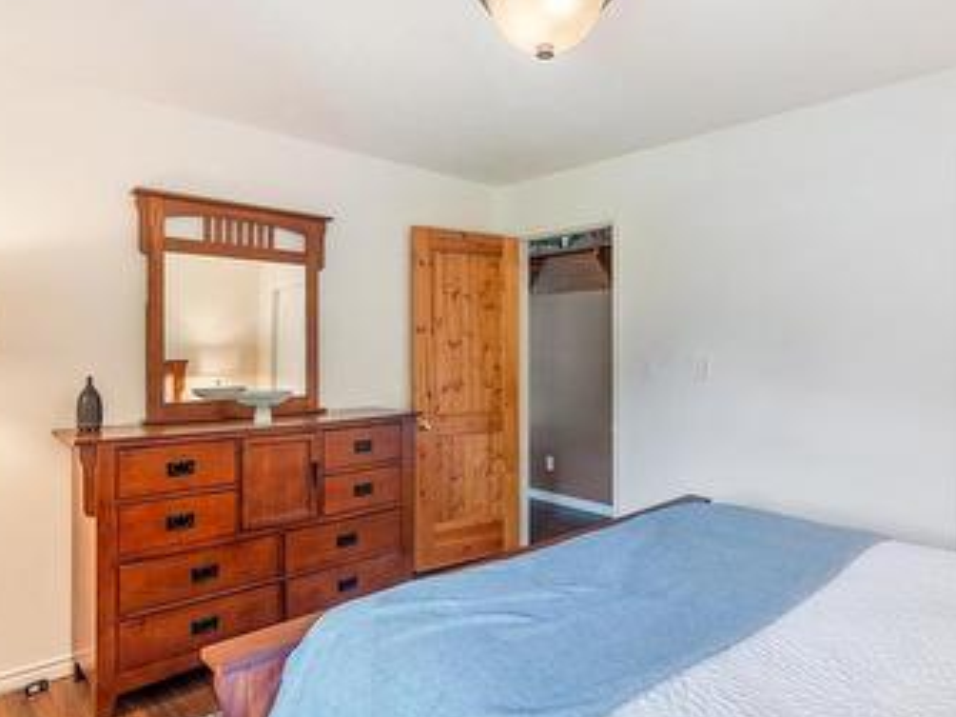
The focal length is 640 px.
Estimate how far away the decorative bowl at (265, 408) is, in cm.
294.3
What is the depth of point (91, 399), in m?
2.498
